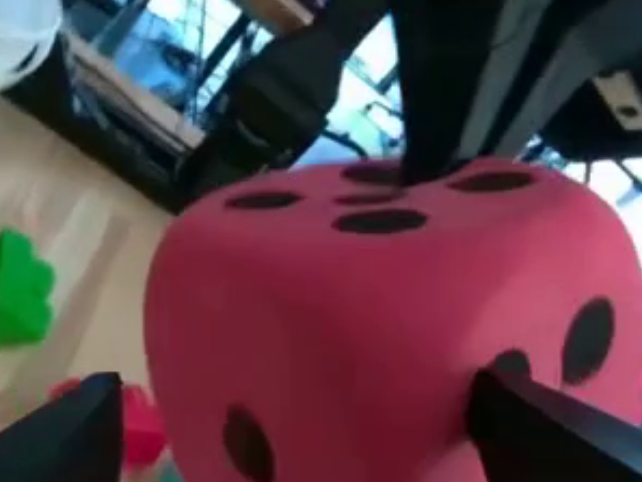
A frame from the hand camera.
The camera's distance to the die at (394, 372) comes out to 0.108 m.
The camera's distance to the surface at (452, 70) comes out to 0.176 m.
The camera's distance to the surface at (260, 349) comes out to 0.126 m.
The camera's distance to the surface at (446, 366) comes out to 0.108 m.
The camera's distance to the surface at (470, 472) comes out to 0.115 m.
The camera's distance to the surface at (627, 320) comes out to 0.139 m.
